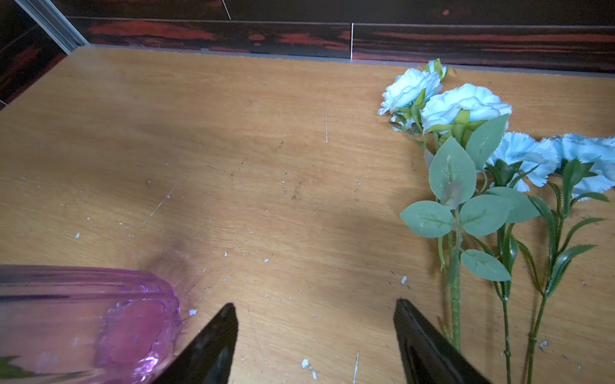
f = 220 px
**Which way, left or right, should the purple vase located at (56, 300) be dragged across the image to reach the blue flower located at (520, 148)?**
right

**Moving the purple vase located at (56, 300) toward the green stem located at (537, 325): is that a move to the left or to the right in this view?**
right

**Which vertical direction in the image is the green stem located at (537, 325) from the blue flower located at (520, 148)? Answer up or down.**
down

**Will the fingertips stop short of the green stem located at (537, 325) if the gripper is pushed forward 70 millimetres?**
No

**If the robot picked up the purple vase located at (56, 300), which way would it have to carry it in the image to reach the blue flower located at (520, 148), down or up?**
up

